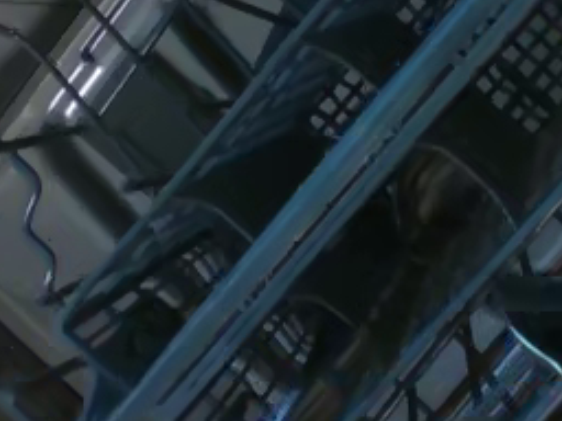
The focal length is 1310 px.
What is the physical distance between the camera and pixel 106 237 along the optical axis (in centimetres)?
96.3

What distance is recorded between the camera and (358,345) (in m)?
0.403

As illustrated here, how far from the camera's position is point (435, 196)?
469 millimetres

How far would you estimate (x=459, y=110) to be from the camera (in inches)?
17.48

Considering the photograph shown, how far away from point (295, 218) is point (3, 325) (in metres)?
0.748

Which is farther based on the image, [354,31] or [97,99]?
[97,99]

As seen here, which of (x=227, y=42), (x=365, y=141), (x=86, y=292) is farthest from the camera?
(x=227, y=42)

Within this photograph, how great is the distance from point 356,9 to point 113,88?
526 mm

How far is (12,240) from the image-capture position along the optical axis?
995 mm

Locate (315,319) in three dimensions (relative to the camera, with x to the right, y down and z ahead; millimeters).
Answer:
(11, 35, 432)

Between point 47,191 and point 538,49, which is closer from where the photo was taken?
point 538,49

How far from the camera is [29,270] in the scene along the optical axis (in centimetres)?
99.4

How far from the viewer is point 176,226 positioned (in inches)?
18.41

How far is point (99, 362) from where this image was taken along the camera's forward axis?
41.1 cm

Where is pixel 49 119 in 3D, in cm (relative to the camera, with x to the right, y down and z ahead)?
(-16.6, -6.6, 96.1)

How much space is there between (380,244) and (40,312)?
588 mm

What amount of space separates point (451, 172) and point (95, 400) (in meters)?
0.153

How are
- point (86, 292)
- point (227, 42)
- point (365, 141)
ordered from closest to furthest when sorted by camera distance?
1. point (365, 141)
2. point (86, 292)
3. point (227, 42)

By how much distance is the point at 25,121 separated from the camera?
38.27 inches

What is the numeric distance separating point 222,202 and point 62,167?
0.562 metres

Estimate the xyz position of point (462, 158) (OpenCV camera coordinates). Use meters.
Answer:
(0.055, -0.016, 0.398)

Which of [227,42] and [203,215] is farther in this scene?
[227,42]

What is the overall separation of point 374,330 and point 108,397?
83mm
